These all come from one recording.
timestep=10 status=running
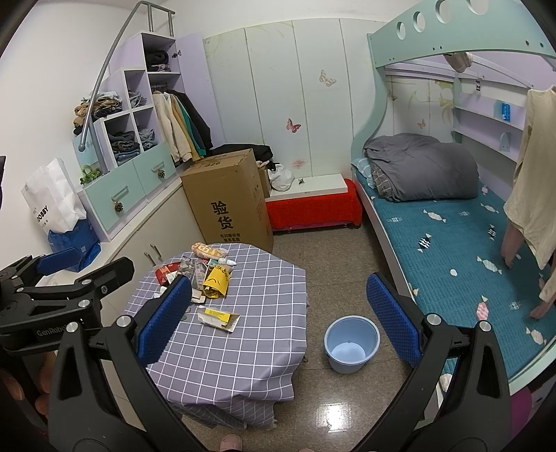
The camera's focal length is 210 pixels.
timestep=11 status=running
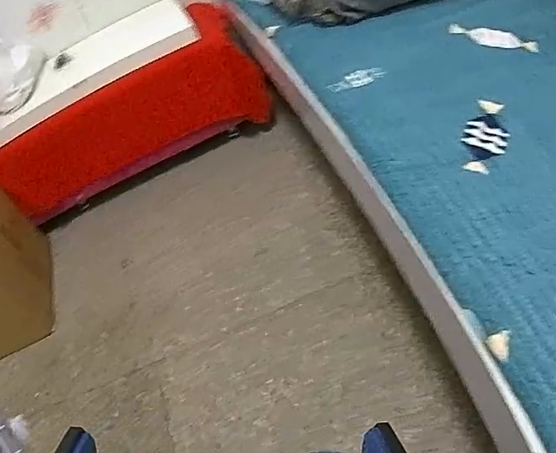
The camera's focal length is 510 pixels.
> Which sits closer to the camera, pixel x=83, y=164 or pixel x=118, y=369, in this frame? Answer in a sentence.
Between pixel x=83, y=164 and pixel x=118, y=369, the one closer to the camera is pixel x=118, y=369.
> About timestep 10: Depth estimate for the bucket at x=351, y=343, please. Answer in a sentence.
In camera coordinates, the bucket at x=351, y=343 has a depth of 3.1 feet.
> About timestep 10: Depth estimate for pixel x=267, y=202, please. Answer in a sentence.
From the lens, pixel x=267, y=202 is about 5.7 feet away.
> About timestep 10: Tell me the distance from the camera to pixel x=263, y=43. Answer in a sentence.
Measured from the camera, pixel x=263, y=43 is 4.5 feet away.
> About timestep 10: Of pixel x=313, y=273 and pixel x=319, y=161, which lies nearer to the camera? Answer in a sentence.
Out of pixel x=313, y=273 and pixel x=319, y=161, closest to the camera is pixel x=313, y=273.
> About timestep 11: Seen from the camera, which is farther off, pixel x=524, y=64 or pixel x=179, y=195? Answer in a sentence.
Of pixel x=524, y=64 and pixel x=179, y=195, the more distant from the viewpoint is pixel x=179, y=195.
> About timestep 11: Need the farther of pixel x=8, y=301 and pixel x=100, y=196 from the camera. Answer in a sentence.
Of pixel x=8, y=301 and pixel x=100, y=196, the more remote from the camera is pixel x=100, y=196.
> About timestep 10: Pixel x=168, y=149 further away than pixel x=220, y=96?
No
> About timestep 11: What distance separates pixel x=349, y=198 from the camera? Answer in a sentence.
Seen from the camera, pixel x=349, y=198 lies at a depth of 4.2 feet.
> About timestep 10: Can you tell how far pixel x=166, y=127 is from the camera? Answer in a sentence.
The scene depth at pixel x=166, y=127 is 4.1 feet.
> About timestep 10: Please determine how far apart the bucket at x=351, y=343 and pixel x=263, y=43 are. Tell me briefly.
Straight-line distance, the bucket at x=351, y=343 to pixel x=263, y=43: 7.2 feet.
